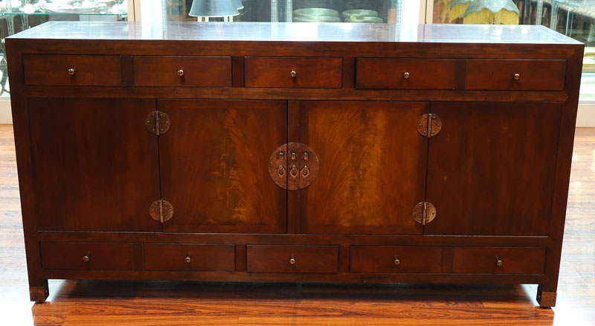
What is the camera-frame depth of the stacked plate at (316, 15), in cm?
432.8
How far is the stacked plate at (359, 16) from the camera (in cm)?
435.9
